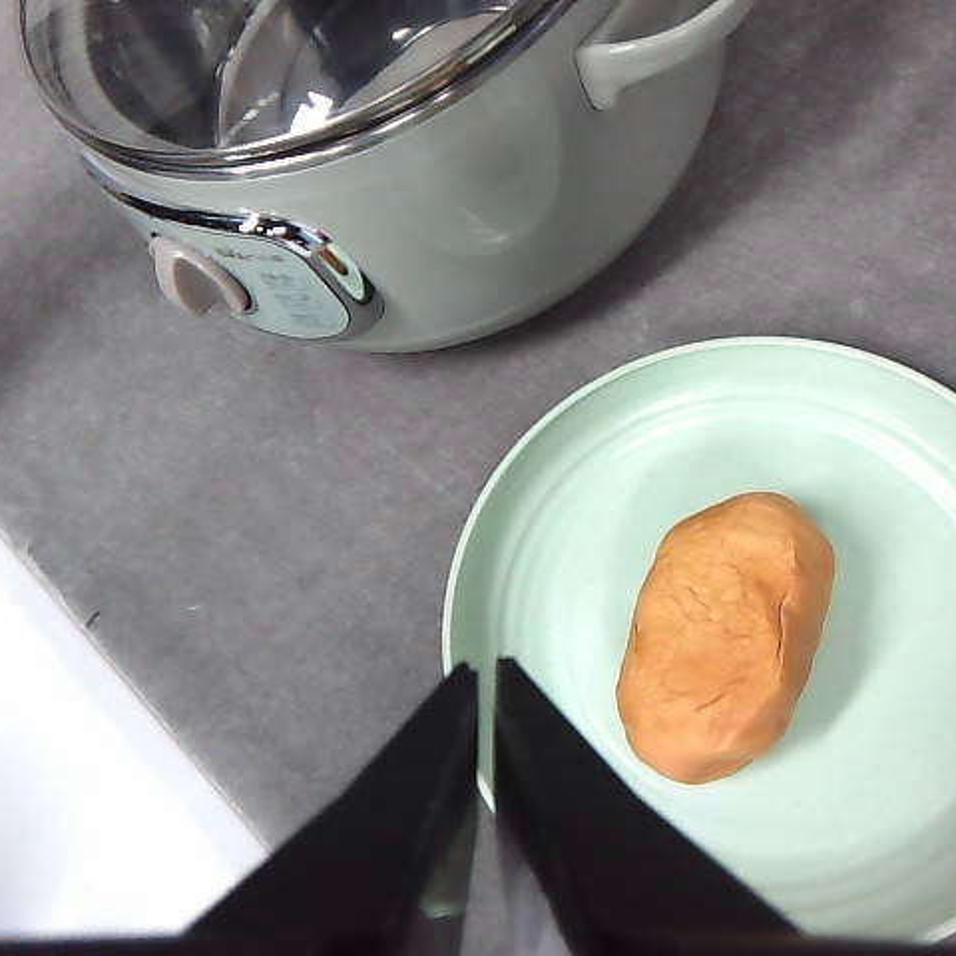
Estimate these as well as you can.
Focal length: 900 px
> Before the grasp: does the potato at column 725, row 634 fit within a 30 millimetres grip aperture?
No.
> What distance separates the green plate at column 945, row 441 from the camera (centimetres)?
29.5 centimetres.
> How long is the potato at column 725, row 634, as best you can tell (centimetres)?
9.3 centimetres.
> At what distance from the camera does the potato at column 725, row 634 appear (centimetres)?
26.3 centimetres.
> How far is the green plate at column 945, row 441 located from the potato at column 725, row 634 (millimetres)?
103 millimetres.
